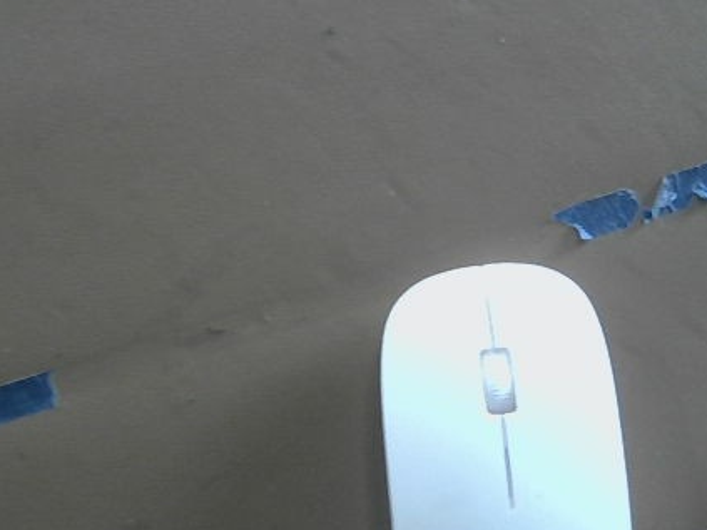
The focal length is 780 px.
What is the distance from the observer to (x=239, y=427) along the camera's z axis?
21.2cm

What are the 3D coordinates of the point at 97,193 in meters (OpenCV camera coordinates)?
(-0.068, -0.019, 0.209)

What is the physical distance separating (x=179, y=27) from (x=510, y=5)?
88 mm

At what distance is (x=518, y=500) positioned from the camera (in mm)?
184

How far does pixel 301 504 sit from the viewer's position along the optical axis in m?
0.213

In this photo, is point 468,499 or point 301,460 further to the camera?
point 301,460

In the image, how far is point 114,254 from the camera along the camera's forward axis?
210 millimetres

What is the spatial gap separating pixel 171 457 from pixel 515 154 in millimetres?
123

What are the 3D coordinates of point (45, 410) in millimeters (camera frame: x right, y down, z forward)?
(-83, 39, 213)

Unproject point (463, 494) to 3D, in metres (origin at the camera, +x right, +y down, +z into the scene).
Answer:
(0.026, 0.054, 0.185)

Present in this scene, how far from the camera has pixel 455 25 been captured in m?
0.203

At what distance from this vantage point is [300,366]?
8.29 inches

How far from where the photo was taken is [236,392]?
0.212m

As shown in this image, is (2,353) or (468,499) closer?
(468,499)

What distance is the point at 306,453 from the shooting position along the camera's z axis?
0.695ft

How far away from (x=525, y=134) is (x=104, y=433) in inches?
5.46

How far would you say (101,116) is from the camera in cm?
20.8

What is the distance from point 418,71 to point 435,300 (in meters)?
0.062

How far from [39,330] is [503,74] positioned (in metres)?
0.142

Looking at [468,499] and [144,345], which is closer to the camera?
[468,499]
